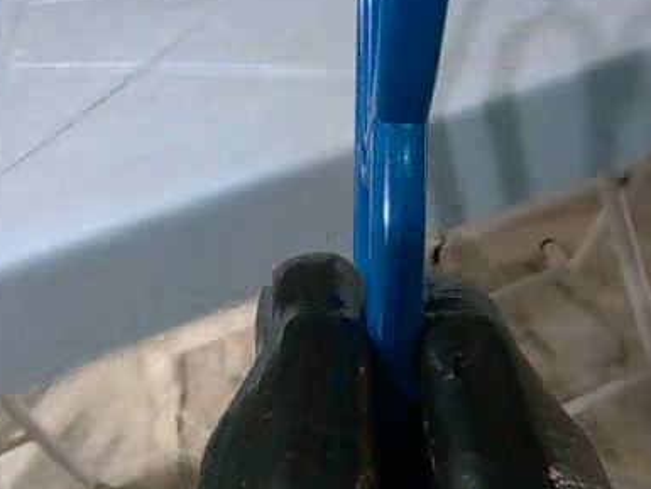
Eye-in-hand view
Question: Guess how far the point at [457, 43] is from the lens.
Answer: About 10.7 in.

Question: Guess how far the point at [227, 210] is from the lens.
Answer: About 8.4 in.

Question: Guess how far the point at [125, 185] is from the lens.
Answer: About 9.0 in.

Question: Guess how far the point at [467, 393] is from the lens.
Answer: About 2.5 in.

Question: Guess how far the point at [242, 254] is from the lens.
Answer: About 8.6 in.

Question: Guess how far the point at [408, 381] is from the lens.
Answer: About 2.9 in.

